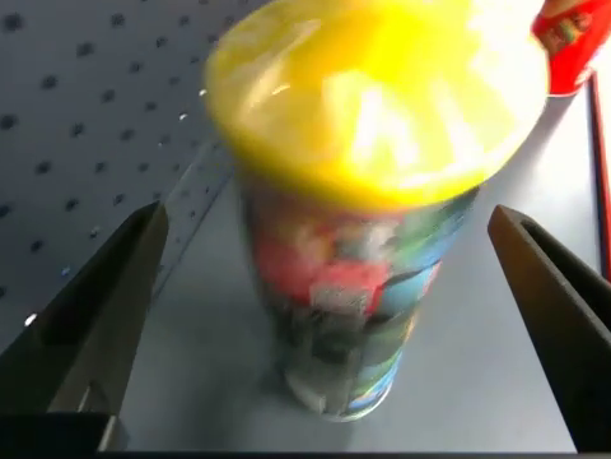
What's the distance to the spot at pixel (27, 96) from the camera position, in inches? about 6.7 in
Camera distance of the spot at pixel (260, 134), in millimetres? about 80 mm
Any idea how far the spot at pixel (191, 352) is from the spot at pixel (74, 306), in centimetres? about 19.5 cm
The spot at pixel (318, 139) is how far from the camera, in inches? about 3.1 in
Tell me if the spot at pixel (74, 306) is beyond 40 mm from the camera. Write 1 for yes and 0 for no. 1
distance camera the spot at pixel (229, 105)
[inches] about 3.3 in
